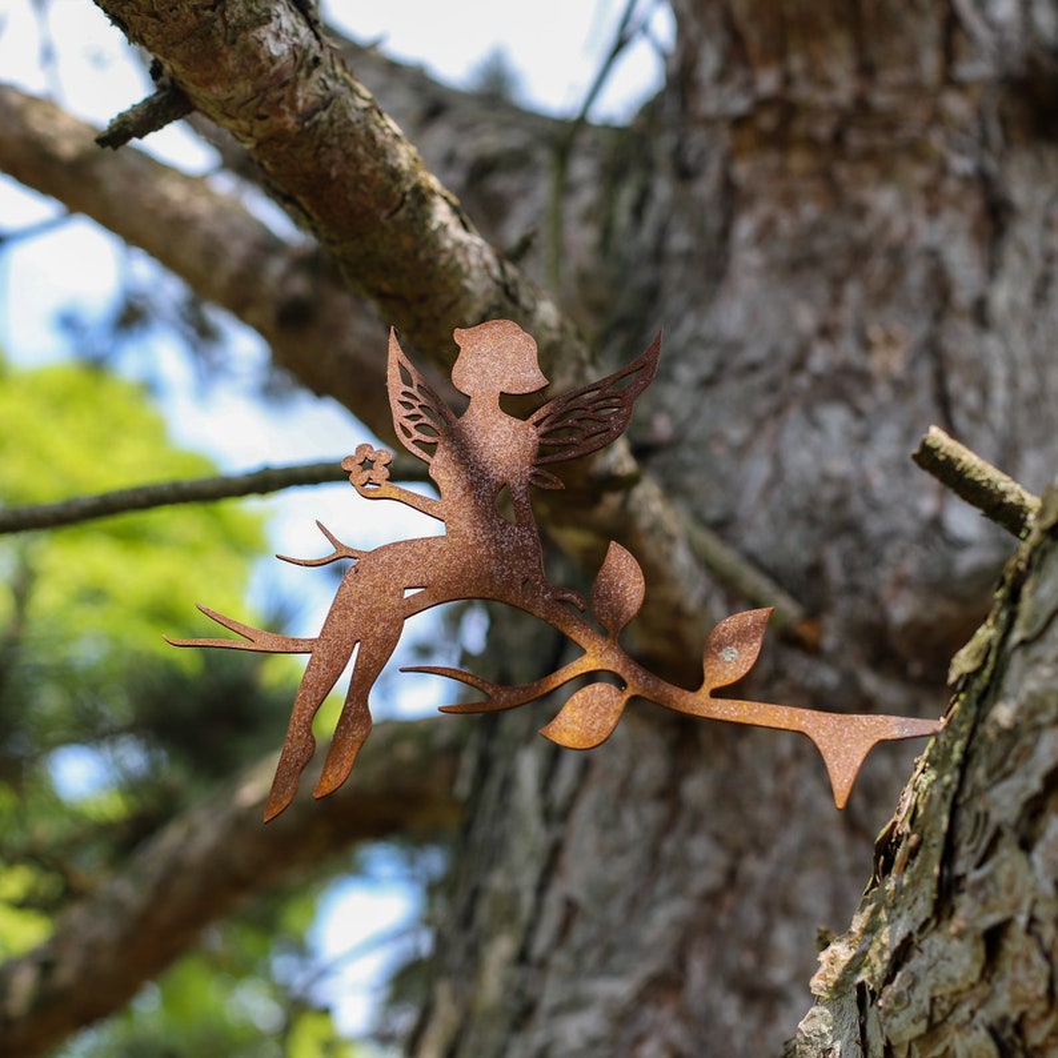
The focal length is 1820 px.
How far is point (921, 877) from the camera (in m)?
0.563
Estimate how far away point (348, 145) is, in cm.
71.8
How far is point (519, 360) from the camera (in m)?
0.683
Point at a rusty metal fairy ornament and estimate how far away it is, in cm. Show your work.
Location: (512, 570)
Edges: (320, 528), (933, 730)
Size in pixels = √((933 − 320)² + (730 − 528)²) = 645 px
Real size ≈ 22.5 cm
Distance from the camera = focal length × real size ÷ size in pixels = 1820 × 22.5 ÷ 645 = 63.5 cm
